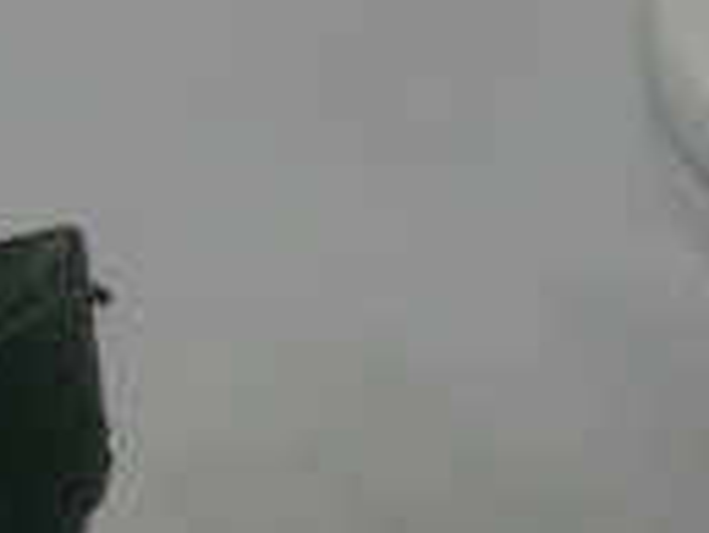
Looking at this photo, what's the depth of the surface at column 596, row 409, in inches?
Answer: around 8.2 inches
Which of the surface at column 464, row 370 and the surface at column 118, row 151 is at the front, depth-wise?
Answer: the surface at column 464, row 370
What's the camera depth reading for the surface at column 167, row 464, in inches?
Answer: around 8.7 inches
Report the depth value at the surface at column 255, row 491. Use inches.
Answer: around 8.4 inches
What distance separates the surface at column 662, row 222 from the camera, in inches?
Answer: around 9.1 inches
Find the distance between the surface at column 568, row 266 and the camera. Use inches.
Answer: around 9.0 inches
